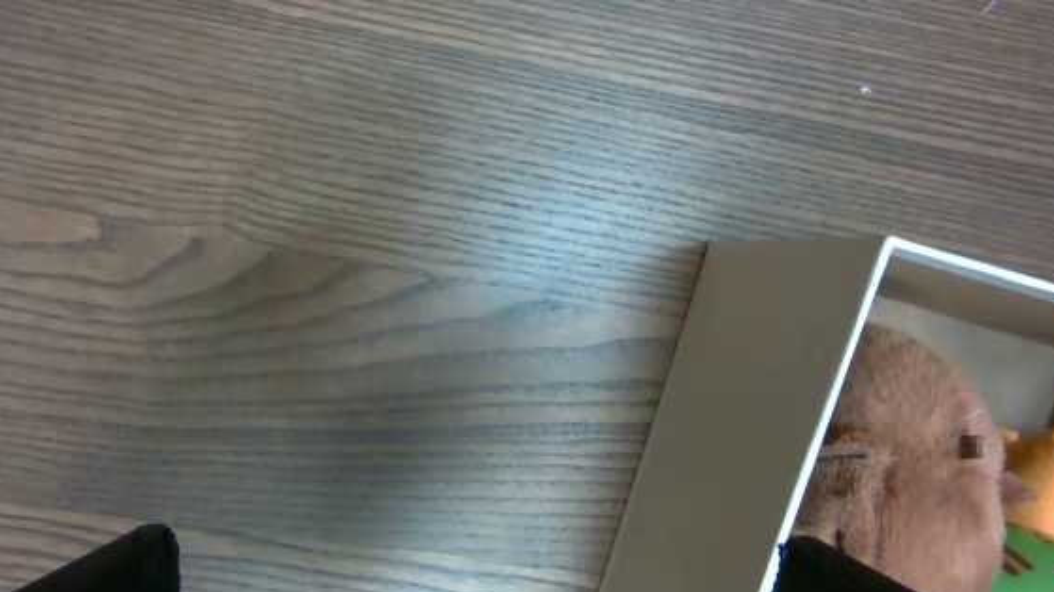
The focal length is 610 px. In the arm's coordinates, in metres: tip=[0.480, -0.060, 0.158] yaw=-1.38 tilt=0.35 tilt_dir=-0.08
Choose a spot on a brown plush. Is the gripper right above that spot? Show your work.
Brown plush: at (907, 489)
Going straight down, the gripper lands at: (442, 373)
Error right in the picture ≈ 0.126 m
Error up in the picture ≈ -0.015 m
Picture right, in the arm's axes = (cos(yaw), sin(yaw)) = (cos(-1.38), sin(-1.38)) = (0.190, -0.982)
Picture up, in the arm's axes = (-sin(yaw), cos(yaw)) = (0.982, 0.190)
Move = error right × picture right + error up × picture up = 0.126 × (0.190, -0.982) + (-0.015) × (0.982, 0.190) = (0.009, -0.127) m
New position = tip + move = (0.480, -0.060) + (0.009, -0.127) = (0.489, -0.187) m
Length of the move = √(0.009² + (-0.127)²) = 0.127 m
Lined up (within 0.02 m)? 0.127 ≥ 0.02, so no
